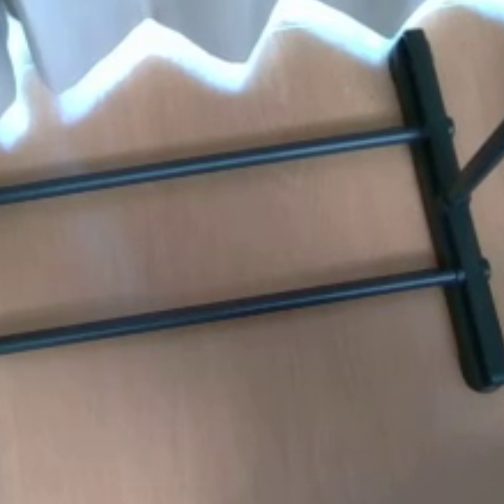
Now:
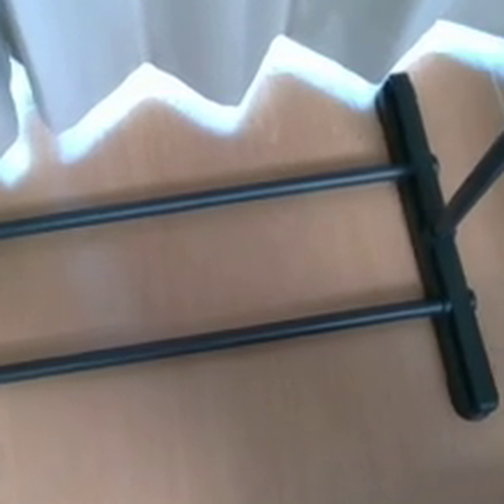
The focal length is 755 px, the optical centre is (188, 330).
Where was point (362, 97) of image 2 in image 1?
[375, 53]
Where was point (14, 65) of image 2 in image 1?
[11, 22]
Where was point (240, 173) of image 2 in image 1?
[247, 135]
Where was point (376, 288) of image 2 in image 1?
[387, 257]
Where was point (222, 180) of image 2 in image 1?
[227, 143]
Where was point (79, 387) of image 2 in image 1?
[81, 358]
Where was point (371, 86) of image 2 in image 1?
[385, 41]
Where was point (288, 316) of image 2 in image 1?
[296, 285]
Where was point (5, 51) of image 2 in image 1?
[1, 8]
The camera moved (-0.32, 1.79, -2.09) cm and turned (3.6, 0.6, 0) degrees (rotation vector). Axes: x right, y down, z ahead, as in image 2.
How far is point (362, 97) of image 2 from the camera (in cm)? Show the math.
Match in image 1: (375, 53)
Lens distortion: small
Without the rotation = (375, 53) rotated by (-3.6, -0.6, 0) degrees = (363, 106)
Disparity in y = 106 - 97 = 9 px, too small to triangulate
Estimated depth ≈ 90.6 cm
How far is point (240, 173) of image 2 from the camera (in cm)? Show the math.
Match in image 1: (247, 135)
Lens distortion: small
Without the rotation = (247, 135) rotated by (-3.6, -0.6, 0) degrees = (238, 185)
Disparity in y = 185 - 173 = 12 px
Pixels from centre = 185 - 330 = -145 px
Depth = (focal length × move down - pixels from centre × move ahead) / disparity = (755 × 1.79 - (-145) × (-2.09)) / 12 = (1351.45 - 303.05) / 12 = 1048.4 / 12 = 87.4 cm
